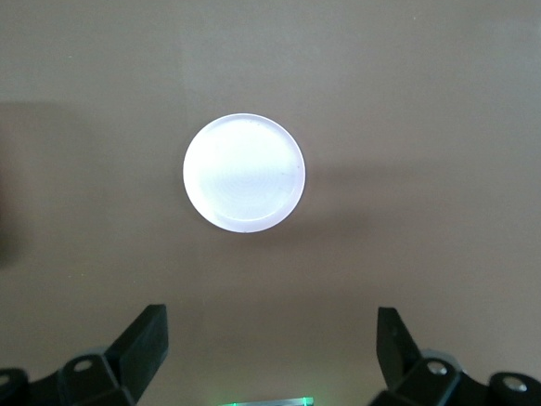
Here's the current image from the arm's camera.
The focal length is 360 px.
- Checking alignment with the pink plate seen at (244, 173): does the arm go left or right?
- Left
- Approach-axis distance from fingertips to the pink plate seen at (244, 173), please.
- 0.408 m
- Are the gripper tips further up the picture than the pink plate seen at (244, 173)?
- No
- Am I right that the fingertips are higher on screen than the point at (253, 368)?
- Yes
